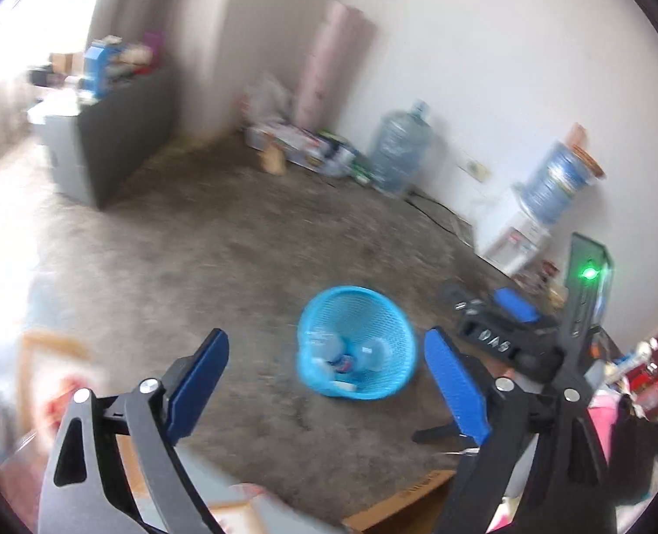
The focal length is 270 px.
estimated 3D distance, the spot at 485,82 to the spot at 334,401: 143.7 centimeters.
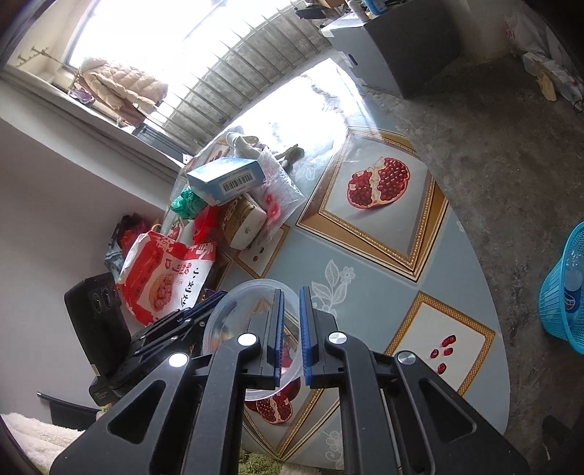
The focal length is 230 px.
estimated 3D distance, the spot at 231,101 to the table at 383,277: 247.9 centimeters.
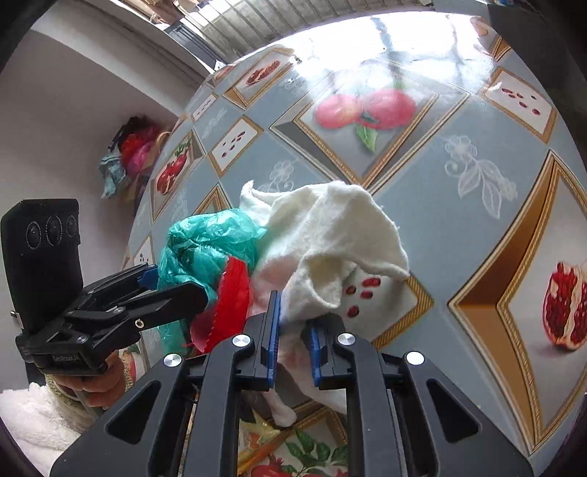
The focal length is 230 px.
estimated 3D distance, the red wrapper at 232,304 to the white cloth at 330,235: 6.4 centimeters.
